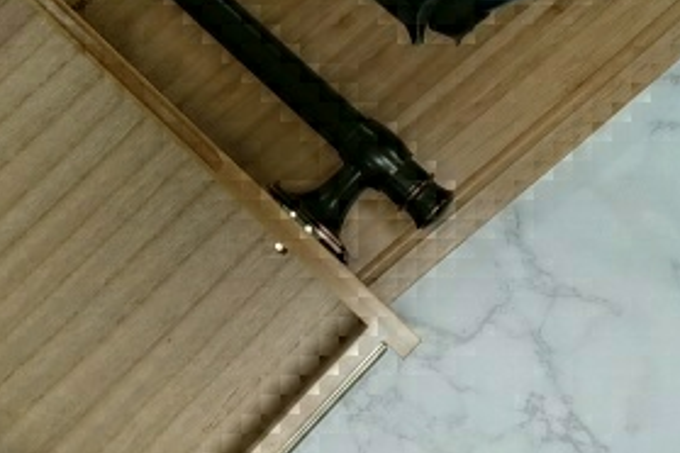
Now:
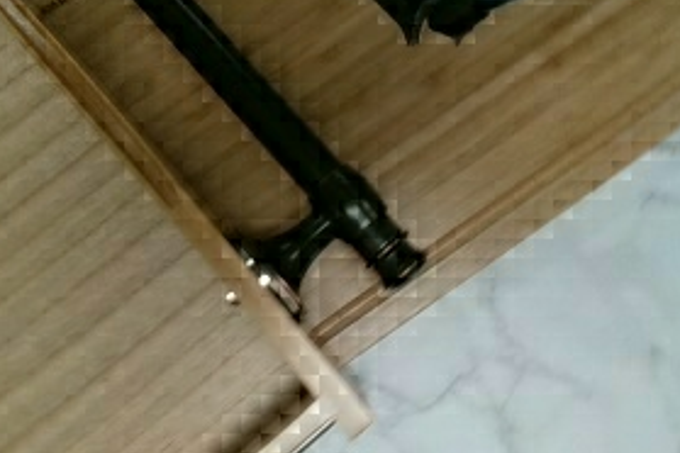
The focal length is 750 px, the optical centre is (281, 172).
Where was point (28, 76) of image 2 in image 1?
[67, 70]
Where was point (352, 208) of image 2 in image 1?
[380, 157]
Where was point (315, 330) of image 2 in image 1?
[359, 274]
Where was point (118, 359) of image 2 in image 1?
[178, 320]
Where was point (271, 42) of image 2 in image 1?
[290, 15]
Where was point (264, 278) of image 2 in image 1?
[308, 227]
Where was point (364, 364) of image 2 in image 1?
[404, 305]
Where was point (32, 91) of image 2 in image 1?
[73, 82]
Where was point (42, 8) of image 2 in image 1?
[73, 6]
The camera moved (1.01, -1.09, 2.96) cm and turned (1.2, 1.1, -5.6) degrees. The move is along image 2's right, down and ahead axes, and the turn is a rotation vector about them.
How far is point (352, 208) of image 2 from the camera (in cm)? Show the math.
Match in image 1: (380, 157)
Lens distortion: small
With the camera's turn undone = (380, 157) rotated by (-1.2, -1.1, 5.6) degrees = (366, 182)
Parallax in y = 182 − 208 = -26 px
Pixels from centre = 182 − 172 = 10 px
Depth = (focal length × move down − pixels from centre × move ahead) / parallax = (750 × (-1.09) − 10 × 2.96) / (-26) = (-817.5 − 29.6) / (-26) = -847.1 / (-26) = 32.6 cm
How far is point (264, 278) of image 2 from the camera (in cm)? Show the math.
Match in image 1: (308, 227)
Lens distortion: small
With the camera's turn undone = (308, 227) rotated by (-1.2, -1.1, 5.6) degrees = (287, 244)
Parallax in y = 244 − 278 = -34 px
Pixels from centre = 244 − 172 = 72 px
Depth = (focal length × move down − pixels from centre × move ahead) / parallax = (750 × (-1.09) − 72 × 2.96) / (-34) = (-817.5 − 213.12) / (-34) = -1030.62 / (-34) = 30.3 cm
